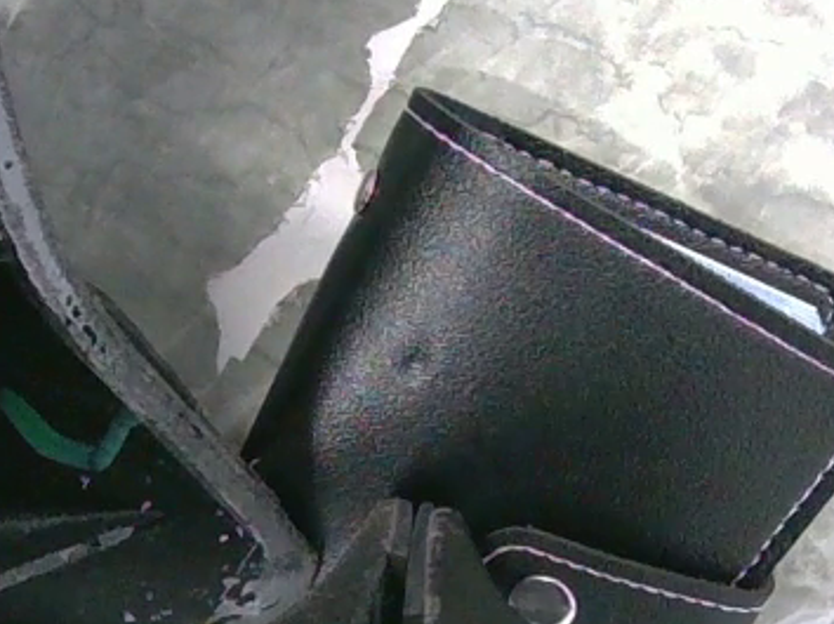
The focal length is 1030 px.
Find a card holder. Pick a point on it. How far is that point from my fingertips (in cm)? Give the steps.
Where the fingertips would meet: pixel (419, 533), depth ≈ 14.9 cm
Card holder: pixel (568, 368), depth ≈ 14.1 cm
Forward = object depth − fingertip depth = 14.1 − 14.9 = -0.8 cm
Right of the fingertips ≈ 2.1 cm
Down from the fingertips ≈ -2.4 cm
Distance = √(forward² + right² + down²) = √((-0.8)² + 2.1² + (-2.4)²) = 3.3 cm
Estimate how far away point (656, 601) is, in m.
0.146
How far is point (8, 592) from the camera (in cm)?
11.6
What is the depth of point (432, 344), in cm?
14.3
